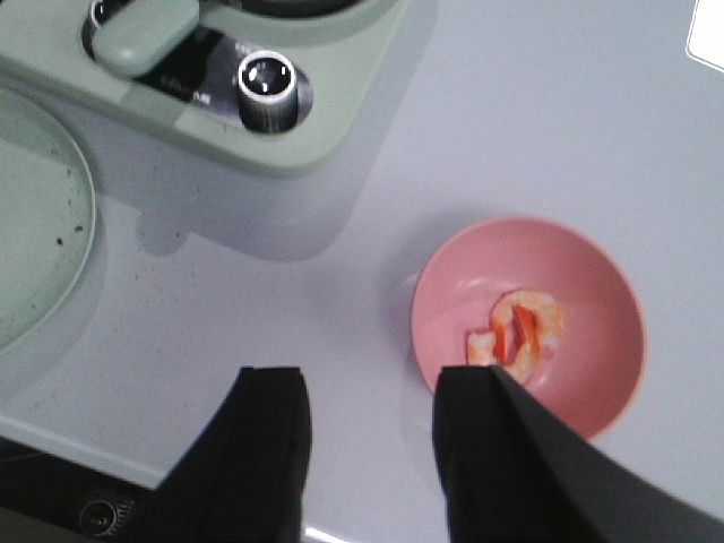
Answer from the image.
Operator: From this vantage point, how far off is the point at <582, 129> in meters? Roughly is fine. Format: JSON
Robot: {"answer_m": 0.41}
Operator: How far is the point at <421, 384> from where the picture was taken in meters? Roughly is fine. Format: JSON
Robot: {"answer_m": 0.35}
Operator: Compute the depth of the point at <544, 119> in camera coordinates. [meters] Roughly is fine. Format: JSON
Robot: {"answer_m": 0.41}
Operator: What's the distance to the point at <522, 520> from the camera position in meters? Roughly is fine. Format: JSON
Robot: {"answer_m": 0.07}
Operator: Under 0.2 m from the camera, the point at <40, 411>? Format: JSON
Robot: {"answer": false}
